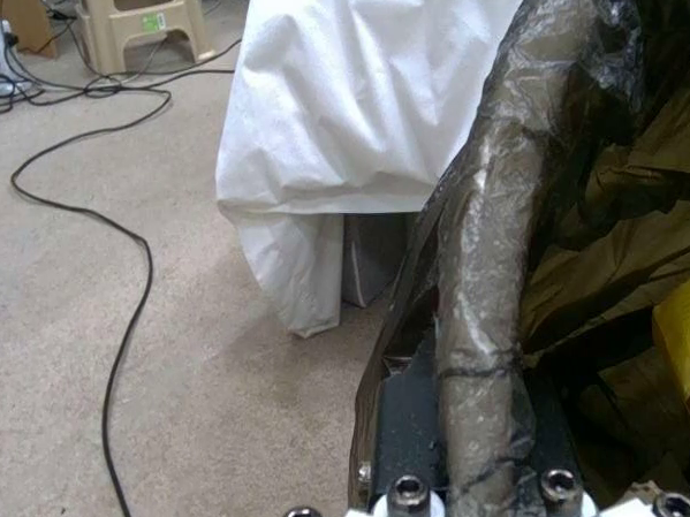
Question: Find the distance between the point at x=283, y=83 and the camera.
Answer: Roughly 54.4 centimeters from the viewpoint.

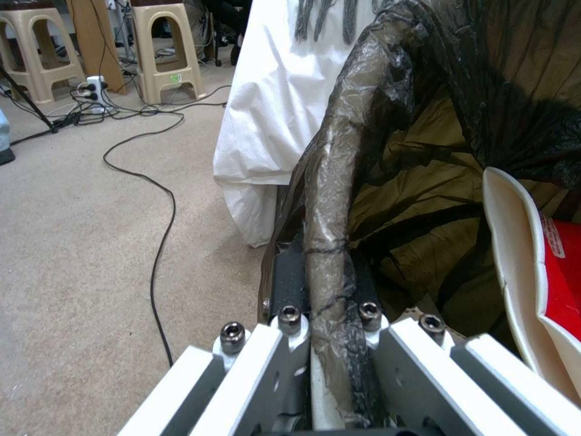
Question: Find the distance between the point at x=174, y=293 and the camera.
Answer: Roughly 65.8 centimeters from the viewpoint.

